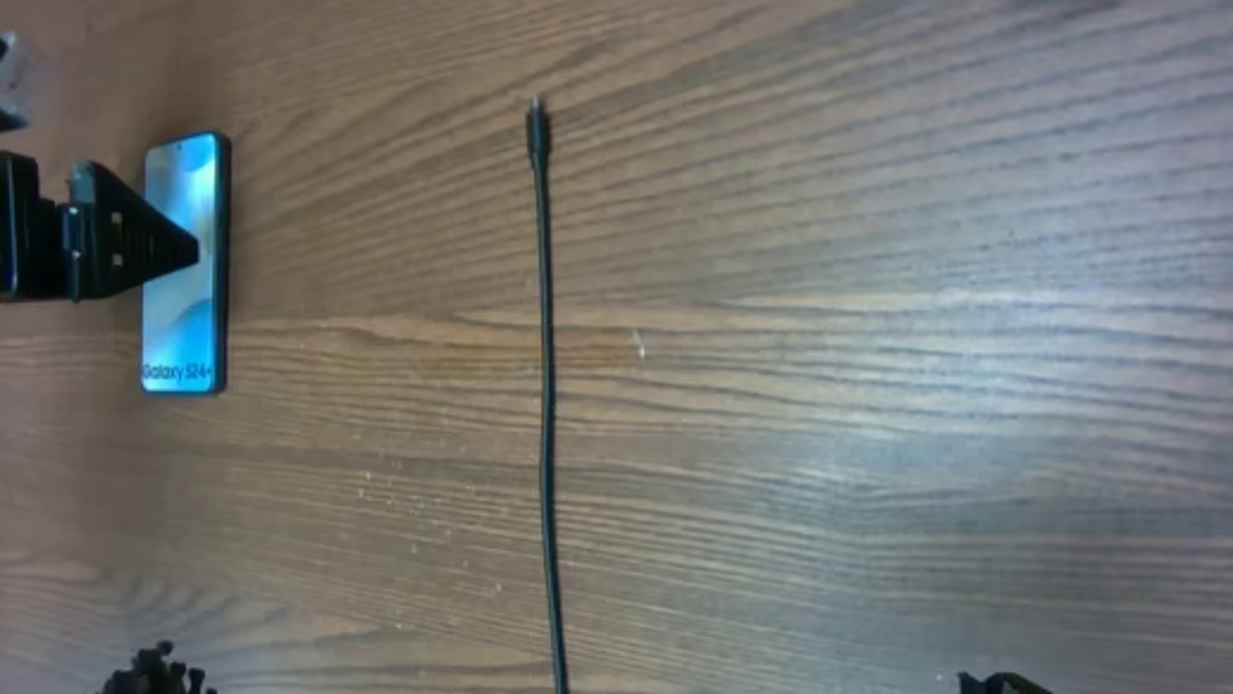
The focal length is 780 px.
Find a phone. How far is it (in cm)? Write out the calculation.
Location: (184, 306)
Edge pixels: (183, 392), (188, 137)
Apparent size = √((188 - 183)² + (392 - 137)²) = 255 px
Real size ≈ 15.6 cm
Distance = focal length × real size / apparent size = 780 × 15.6 / 255 = 47.7 cm
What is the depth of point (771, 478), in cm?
31.2
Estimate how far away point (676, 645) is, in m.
0.332
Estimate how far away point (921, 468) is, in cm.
28.6
